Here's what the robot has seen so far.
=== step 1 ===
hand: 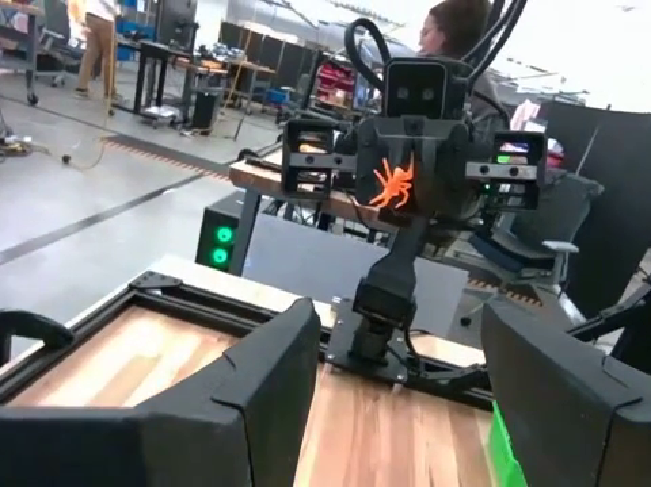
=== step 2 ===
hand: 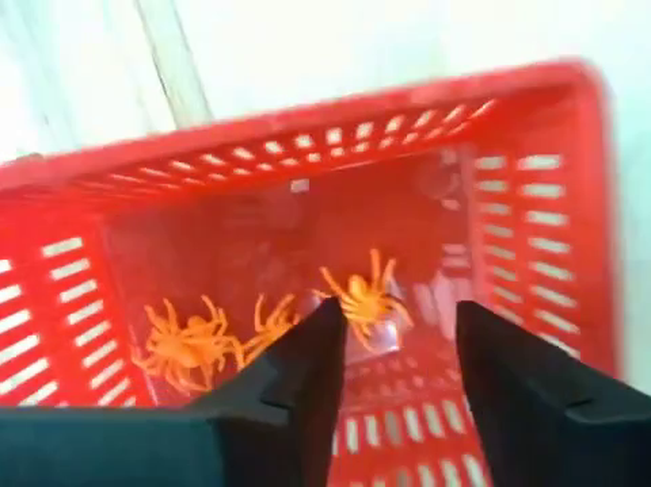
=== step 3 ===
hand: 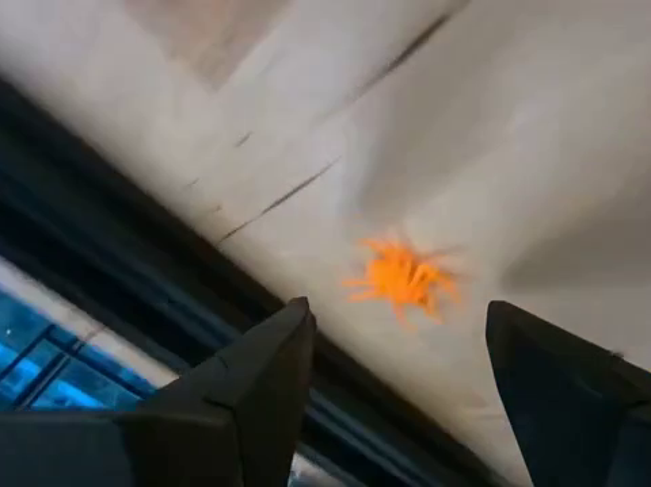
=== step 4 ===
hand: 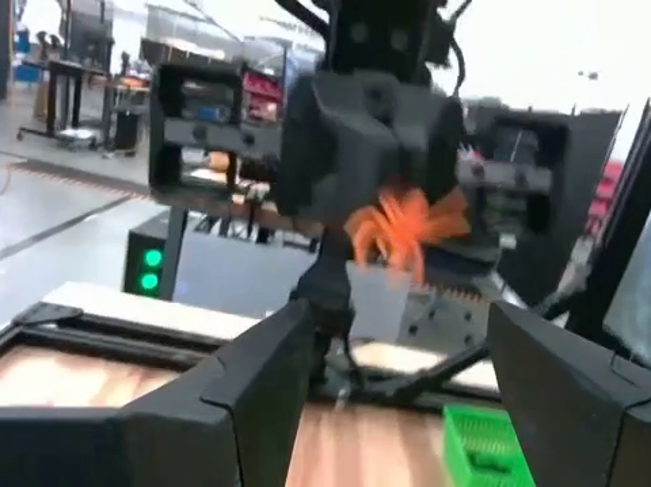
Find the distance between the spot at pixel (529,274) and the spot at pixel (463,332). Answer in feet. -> 3.0 feet
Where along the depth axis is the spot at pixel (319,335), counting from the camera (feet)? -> 1.9 feet
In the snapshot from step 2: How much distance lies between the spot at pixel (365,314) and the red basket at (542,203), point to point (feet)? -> 0.2 feet
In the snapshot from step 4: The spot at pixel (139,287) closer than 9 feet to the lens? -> Yes
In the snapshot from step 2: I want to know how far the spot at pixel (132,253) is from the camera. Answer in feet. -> 0.5 feet
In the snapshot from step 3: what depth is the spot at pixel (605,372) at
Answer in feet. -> 0.2 feet
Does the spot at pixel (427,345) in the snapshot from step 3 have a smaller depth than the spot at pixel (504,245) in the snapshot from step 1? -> Yes
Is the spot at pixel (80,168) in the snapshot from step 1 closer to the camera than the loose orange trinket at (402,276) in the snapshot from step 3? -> No
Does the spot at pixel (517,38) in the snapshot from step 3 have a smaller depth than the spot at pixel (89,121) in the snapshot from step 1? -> Yes
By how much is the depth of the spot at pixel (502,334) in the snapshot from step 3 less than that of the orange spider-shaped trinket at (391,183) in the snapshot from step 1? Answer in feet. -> 0.5 feet
